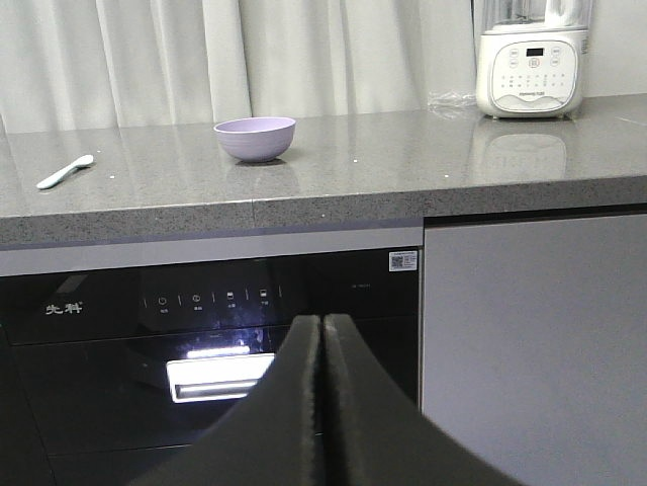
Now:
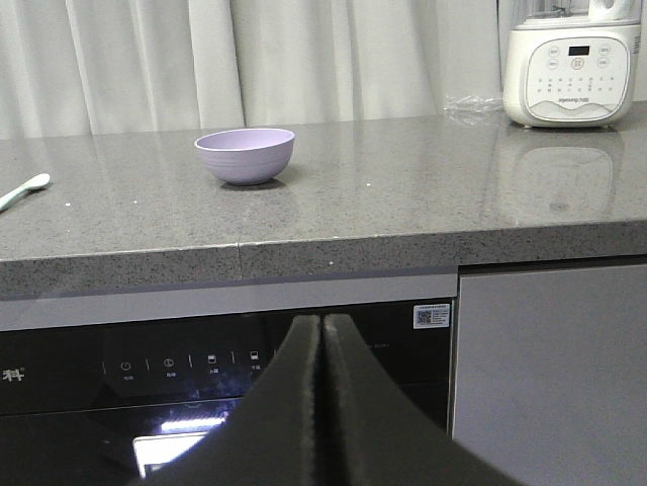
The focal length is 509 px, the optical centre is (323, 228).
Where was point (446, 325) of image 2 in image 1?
[415, 268]
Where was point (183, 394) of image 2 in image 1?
[207, 325]
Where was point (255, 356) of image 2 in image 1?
[264, 294]
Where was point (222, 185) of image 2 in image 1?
[236, 163]
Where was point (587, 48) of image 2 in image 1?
[542, 49]
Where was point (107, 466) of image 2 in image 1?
[145, 386]
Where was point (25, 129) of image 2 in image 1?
[60, 122]
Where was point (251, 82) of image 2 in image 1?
[257, 81]
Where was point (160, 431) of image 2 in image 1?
[187, 356]
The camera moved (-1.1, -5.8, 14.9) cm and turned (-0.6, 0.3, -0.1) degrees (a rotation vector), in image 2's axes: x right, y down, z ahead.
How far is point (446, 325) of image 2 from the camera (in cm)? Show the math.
In image 1: (415, 268)
Lens distortion: small
Without the rotation = (415, 268) rotated by (0.6, -0.3, 0.1) degrees = (412, 263)
Parallax in y = 263 − 325 = -62 px
Pixels from centre = 263 − 228 = 35 px
Depth = (focal length × move down − pixels from centre × move ahead) ÷ parallax = (509 × (-5.8) − 35 × 14.9) ÷ (-62) = (-2952.2 − 521.5) ÷ (-62) = -3473.7 ÷ (-62) = 56.0 cm
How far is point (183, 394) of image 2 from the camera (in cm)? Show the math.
In image 1: (207, 325)
Lens distortion: small
Without the rotation = (207, 325) rotated by (0.6, -0.3, 0.1) degrees = (204, 319)
Parallax in y = 319 − 394 = -75 px
Pixels from centre = 319 − 228 = 91 px
Depth = (focal length × move down − pixels from centre × move ahead) ÷ parallax = (509 × (-5.8) − 91 × 14.9) ÷ (-75) = (-2952.2 − 1355.9) ÷ (-75) = -4308.1 ÷ (-75) = 57.4 cm
